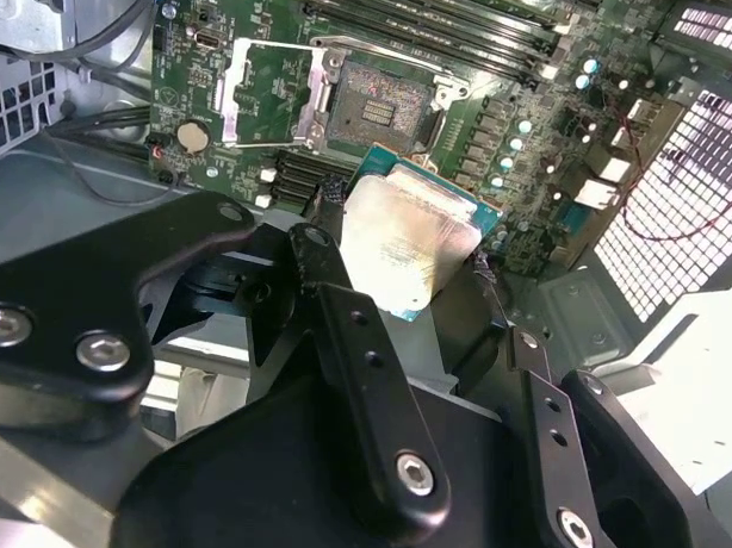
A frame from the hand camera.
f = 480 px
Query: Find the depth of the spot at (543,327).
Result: The depth is 0.305 meters.
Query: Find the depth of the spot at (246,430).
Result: The depth is 0.067 meters.
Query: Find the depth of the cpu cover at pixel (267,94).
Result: The depth is 0.299 meters.
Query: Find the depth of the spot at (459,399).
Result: The depth is 0.091 meters.
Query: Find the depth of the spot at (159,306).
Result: The depth is 0.086 meters.
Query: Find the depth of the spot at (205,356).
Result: The depth is 0.227 meters.
